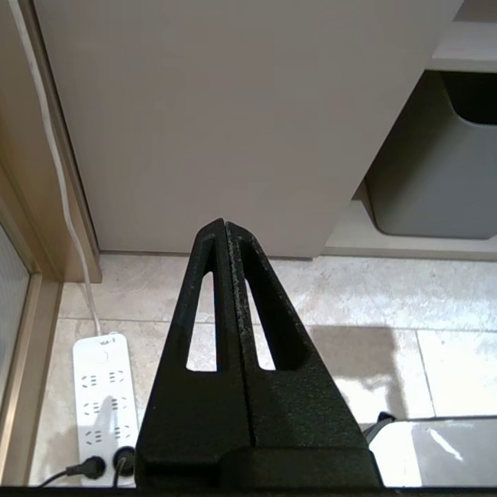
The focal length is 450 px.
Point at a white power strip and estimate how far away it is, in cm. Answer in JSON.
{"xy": [103, 386], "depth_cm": 70.8}
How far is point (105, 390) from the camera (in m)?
0.705
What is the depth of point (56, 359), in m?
0.767
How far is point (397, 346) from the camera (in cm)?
78.1
